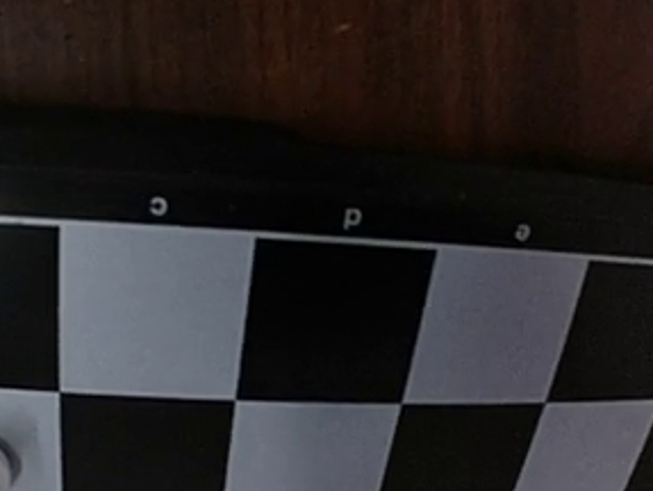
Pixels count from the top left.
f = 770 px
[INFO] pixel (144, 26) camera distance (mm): 123
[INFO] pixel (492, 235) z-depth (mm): 133
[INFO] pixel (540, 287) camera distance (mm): 140
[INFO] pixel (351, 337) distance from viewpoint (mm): 135
